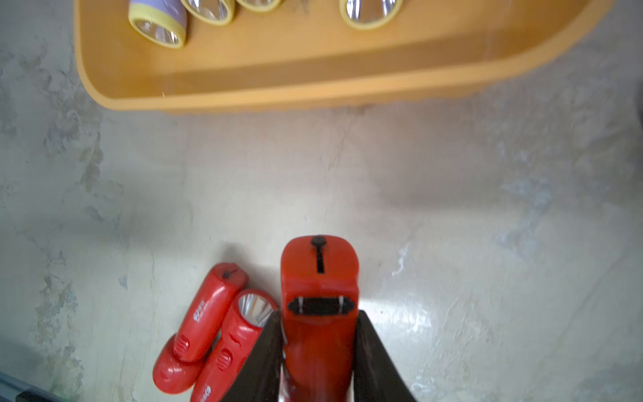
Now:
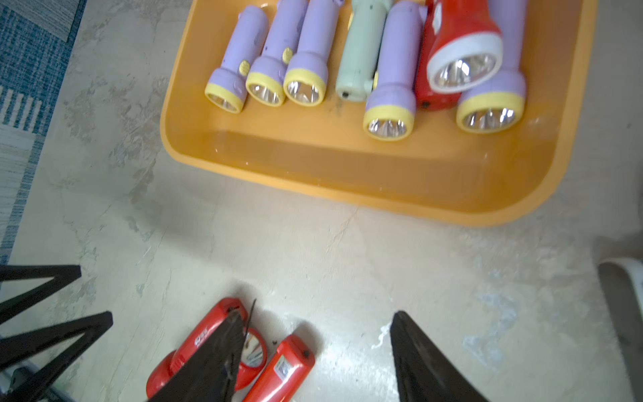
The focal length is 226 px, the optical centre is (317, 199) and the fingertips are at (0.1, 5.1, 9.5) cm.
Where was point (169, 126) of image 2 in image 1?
[89, 67]
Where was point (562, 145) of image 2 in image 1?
out of view
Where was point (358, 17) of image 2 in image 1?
out of view
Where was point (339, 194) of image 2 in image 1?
[325, 89]
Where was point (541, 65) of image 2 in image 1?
out of view
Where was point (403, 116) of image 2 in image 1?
out of view
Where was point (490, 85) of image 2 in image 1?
out of view
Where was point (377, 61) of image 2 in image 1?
out of view
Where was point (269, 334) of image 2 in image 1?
[275, 289]
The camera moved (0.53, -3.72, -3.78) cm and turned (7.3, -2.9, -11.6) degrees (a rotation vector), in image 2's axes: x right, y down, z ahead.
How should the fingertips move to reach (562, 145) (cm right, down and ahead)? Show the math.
Same point in image 1: out of view, so can't triangulate
Estimated depth: about 13.7 cm
Right of the camera: about 14.9 cm
Down from the camera: about -3.0 cm
Offset = (right, down, depth) - fingertips = (14.9, -3.0, 13.7) - (0.1, 5.1, 9.5) = (14.8, -8.1, 4.2) cm
Between the fingers? no
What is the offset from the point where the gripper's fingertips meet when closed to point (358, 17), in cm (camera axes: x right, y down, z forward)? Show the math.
Same point in image 1: out of view, so can't triangulate
Estimated depth: about 22.8 cm
Right of the camera: about 4.1 cm
Down from the camera: about -17.1 cm
Offset = (right, down, depth) - fingertips = (4.1, -17.1, 22.8) - (0.1, 5.1, 9.5) = (4.0, -22.2, 13.3) cm
Between the fingers? no
